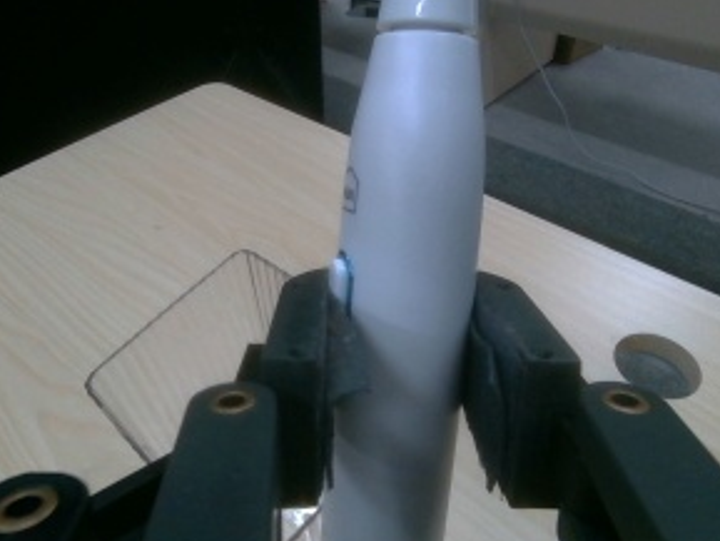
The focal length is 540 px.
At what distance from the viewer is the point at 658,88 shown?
1.914 m

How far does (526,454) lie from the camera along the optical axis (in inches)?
2.95

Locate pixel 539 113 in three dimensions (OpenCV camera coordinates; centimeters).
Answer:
(59.5, -52.1, 181.7)

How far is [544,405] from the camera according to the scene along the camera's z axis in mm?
73

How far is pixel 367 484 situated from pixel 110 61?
0.959 metres

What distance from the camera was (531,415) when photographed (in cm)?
7.4

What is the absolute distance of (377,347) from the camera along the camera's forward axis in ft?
0.289

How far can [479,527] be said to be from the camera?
271 millimetres

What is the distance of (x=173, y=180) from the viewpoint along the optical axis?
49.1 cm

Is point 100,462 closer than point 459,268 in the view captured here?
No

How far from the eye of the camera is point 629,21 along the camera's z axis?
3.903 ft

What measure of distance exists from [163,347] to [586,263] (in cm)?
30.8

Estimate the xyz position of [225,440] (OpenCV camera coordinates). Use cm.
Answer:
(-1.5, 1.9, 6.1)

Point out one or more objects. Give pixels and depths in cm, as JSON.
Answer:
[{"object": "round grey cap", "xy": [656, 362], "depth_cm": 35.6}]

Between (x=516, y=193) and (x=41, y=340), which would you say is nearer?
(x=41, y=340)

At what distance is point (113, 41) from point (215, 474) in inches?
38.44

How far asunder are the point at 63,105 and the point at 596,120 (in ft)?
5.135

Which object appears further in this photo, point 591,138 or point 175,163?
point 591,138
